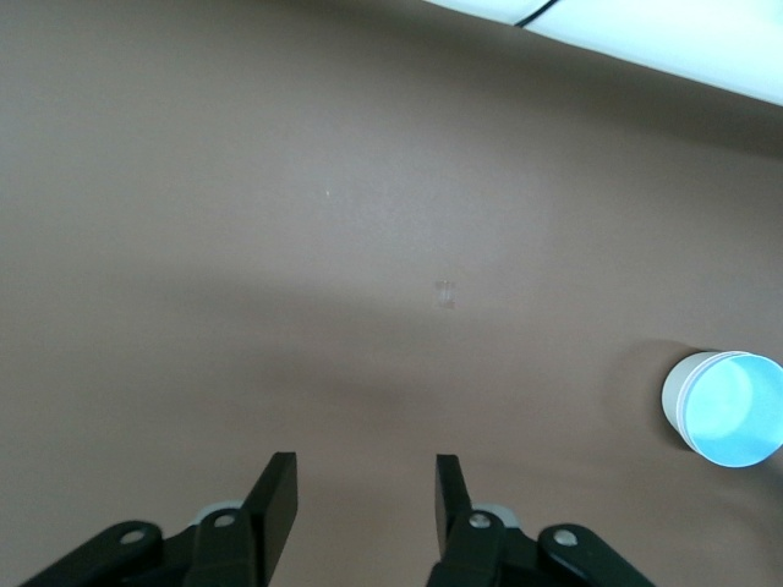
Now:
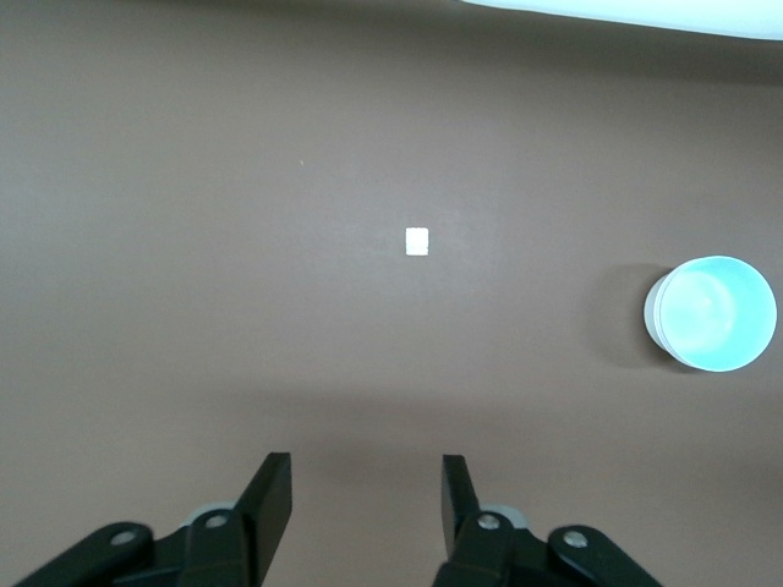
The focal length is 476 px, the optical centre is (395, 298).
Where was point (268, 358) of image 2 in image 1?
[272, 400]
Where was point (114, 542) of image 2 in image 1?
on the gripper
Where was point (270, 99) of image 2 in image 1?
[299, 114]
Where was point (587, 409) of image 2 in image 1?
[591, 477]
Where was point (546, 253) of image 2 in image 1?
[576, 320]
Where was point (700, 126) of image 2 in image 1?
[754, 205]
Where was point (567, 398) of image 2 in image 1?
[573, 465]
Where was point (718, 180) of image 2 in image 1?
[761, 264]
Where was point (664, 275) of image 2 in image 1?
[691, 357]
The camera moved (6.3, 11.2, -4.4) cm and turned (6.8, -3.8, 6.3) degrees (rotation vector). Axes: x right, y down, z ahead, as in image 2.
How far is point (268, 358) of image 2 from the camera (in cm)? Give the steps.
Match in image 1: (272, 400)
Lens distortion: small
Corrected for the turn = (272, 400) rotated by (-6.8, 3.8, -6.3) degrees = (317, 471)
Disparity in y = 471 - 358 = 113 px
Pixels from centre = 471 - 298 = 173 px
Depth = (focal length * move down - pixels from centre * move ahead) / disparity = (476 * 11.2 - 173 * (-4.4)) / 113 = (5331.2 - (-761.2)) / 113 = 6092.4 / 113 = 53.9 cm
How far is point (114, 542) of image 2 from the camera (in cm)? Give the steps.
Match in image 1: it moves with the camera, so can't triangulate
Estimated depth: about 10.2 cm
